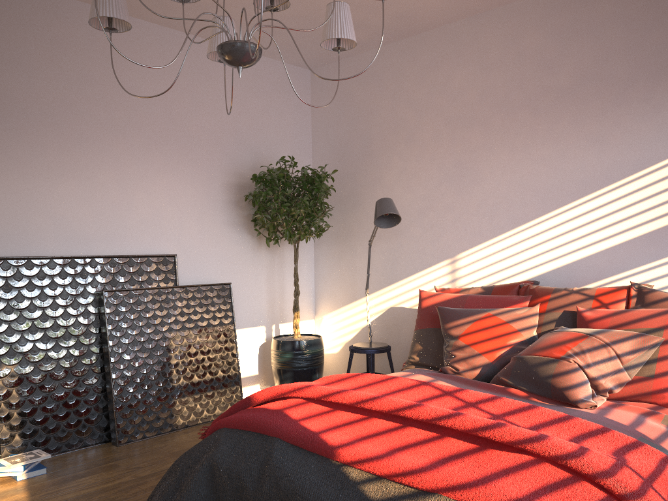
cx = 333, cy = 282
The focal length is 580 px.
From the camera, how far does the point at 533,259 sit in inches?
154

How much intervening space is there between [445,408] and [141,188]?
2.81 metres

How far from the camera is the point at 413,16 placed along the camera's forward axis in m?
4.14

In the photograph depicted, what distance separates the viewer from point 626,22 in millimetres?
3444

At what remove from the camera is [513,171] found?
399 cm

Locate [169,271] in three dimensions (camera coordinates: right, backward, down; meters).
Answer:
(-1.20, -4.21, -0.08)

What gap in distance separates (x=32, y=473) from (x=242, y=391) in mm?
1588

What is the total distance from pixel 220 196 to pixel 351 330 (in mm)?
1617

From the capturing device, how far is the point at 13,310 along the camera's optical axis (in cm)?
346

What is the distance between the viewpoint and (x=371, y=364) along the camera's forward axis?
14.5 feet

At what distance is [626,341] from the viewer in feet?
9.07

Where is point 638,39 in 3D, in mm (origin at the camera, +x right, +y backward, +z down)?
(1795, -3400, -1429)

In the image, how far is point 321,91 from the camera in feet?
17.1

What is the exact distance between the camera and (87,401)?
3751mm

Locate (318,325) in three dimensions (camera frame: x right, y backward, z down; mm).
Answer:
(-143, -5389, 406)

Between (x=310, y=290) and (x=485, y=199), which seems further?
(x=310, y=290)

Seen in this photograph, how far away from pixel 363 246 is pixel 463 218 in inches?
39.5

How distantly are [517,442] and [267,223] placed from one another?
9.94 ft

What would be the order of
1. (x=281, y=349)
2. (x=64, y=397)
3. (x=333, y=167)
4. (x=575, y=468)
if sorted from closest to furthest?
(x=575, y=468), (x=64, y=397), (x=281, y=349), (x=333, y=167)

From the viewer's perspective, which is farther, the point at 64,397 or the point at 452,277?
the point at 452,277

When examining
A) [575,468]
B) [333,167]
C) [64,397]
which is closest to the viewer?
[575,468]

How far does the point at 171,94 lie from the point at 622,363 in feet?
11.5

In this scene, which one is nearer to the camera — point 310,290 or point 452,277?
point 452,277
